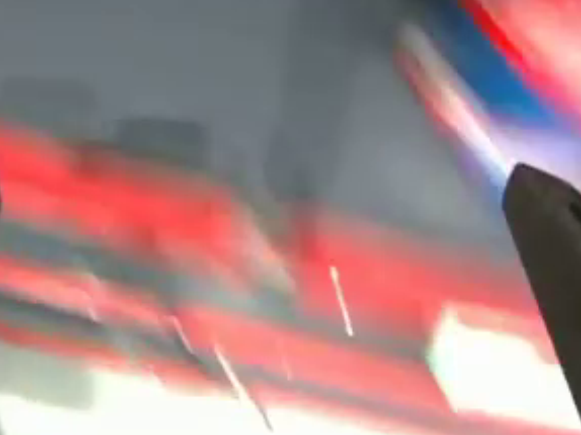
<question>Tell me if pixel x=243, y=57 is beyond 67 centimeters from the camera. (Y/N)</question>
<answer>N</answer>
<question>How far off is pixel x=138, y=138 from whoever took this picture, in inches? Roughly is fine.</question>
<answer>about 12 inches</answer>
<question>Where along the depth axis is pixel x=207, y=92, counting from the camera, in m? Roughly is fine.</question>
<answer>about 0.31 meters</answer>
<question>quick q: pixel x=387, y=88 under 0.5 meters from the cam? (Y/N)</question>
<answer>Y</answer>
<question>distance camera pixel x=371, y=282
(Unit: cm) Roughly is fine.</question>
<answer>about 35 centimeters</answer>
